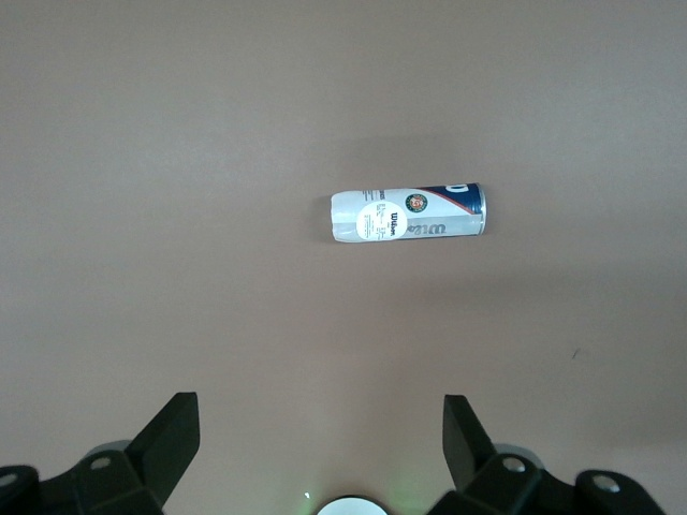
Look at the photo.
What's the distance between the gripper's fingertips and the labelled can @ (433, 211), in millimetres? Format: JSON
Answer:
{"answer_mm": 440}
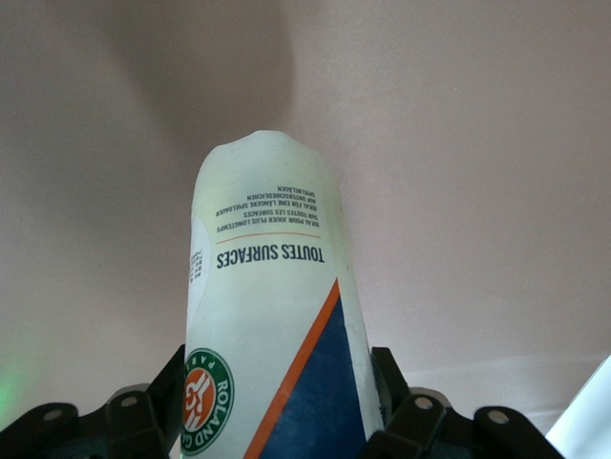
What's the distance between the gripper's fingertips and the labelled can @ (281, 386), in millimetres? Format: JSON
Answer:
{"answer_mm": 58}
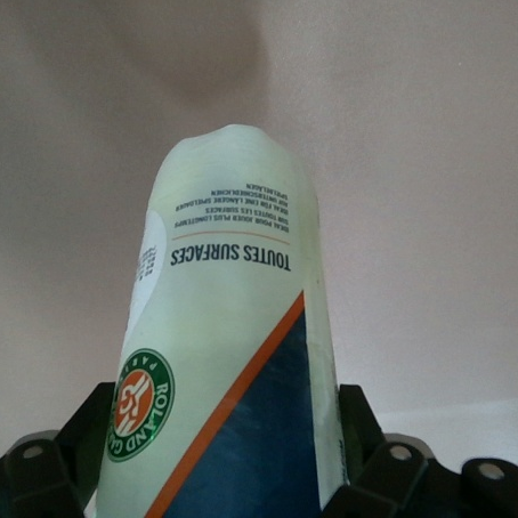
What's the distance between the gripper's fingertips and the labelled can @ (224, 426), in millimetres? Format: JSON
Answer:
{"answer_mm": 57}
